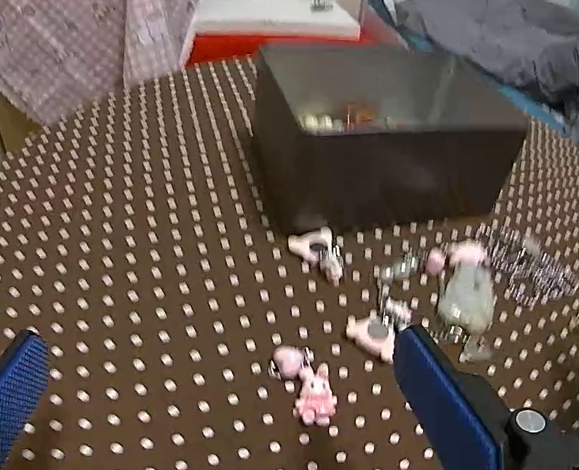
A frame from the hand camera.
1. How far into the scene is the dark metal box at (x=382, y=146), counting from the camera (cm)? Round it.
20 centimeters
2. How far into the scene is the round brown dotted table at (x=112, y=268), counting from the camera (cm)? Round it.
20 centimeters
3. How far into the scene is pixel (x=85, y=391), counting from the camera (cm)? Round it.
15 centimeters
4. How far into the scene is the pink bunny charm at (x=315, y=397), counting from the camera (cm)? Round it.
17 centimeters
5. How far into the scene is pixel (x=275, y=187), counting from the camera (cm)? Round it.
24 centimeters
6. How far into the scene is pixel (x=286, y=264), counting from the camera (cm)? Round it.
22 centimeters
